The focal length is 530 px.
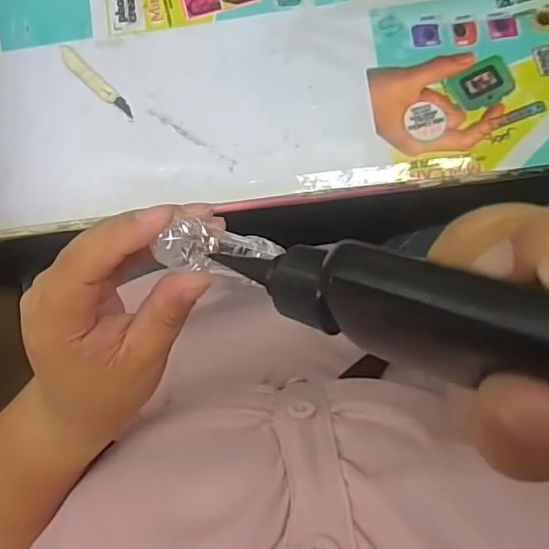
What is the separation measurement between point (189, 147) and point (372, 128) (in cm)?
13.6

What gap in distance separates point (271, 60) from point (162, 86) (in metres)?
0.086

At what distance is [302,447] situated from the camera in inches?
11.12

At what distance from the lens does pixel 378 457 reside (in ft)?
0.893

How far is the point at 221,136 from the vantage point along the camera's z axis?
38.9 centimetres

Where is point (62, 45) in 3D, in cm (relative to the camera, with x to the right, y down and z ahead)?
(-16.7, -18.3, 37.1)

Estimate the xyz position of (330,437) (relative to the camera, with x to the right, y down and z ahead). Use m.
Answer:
(0.023, 0.076, 0.285)

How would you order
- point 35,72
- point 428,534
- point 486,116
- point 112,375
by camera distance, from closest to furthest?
point 112,375 < point 428,534 < point 35,72 < point 486,116

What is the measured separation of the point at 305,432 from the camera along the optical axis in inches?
11.39

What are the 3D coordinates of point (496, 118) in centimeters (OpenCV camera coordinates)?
(15.4, -11.7, 40.7)

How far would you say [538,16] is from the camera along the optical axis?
405 millimetres

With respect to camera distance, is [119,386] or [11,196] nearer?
[119,386]

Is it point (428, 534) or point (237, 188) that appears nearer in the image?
point (428, 534)

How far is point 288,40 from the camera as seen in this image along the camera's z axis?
1.283ft

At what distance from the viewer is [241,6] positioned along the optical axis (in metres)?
0.386

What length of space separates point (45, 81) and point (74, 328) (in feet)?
0.862

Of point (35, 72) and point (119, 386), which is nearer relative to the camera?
point (119, 386)

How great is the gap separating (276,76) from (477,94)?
0.472ft

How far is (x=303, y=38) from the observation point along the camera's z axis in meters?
0.392

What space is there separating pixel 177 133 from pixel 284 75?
93 mm

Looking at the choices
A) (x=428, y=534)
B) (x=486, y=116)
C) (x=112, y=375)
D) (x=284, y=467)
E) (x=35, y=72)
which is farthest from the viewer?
(x=486, y=116)

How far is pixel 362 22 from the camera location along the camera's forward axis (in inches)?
15.50

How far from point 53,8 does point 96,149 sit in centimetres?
12.3
